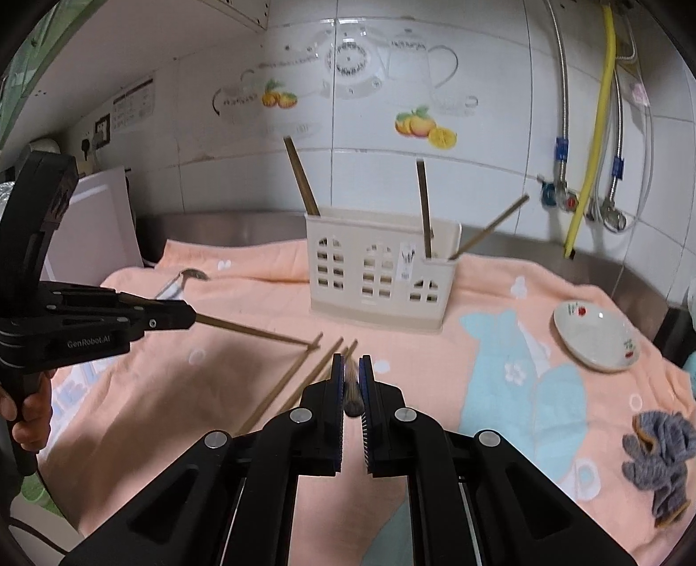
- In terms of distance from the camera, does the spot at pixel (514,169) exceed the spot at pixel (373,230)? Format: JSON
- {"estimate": true}
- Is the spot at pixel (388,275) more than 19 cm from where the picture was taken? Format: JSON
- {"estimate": true}
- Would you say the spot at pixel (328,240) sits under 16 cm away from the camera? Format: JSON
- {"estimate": false}
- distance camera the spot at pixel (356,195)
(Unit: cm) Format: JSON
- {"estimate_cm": 44.3}
